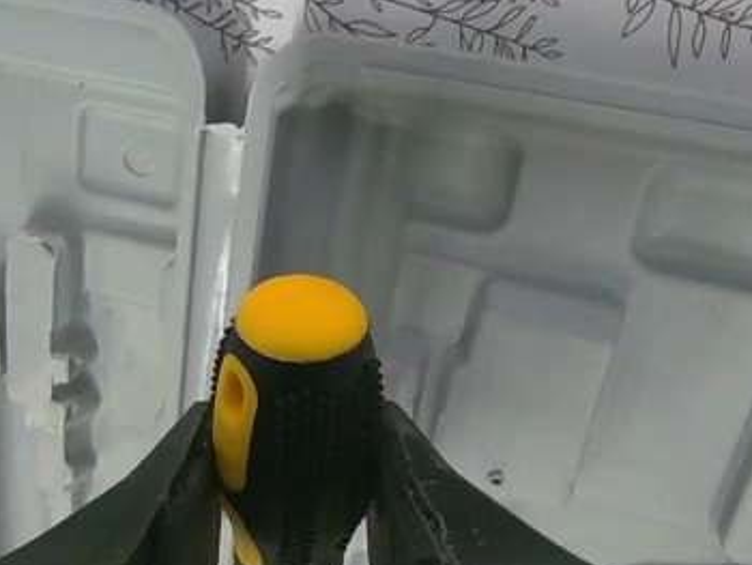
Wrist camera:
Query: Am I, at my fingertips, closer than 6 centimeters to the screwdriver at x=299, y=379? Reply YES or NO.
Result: YES
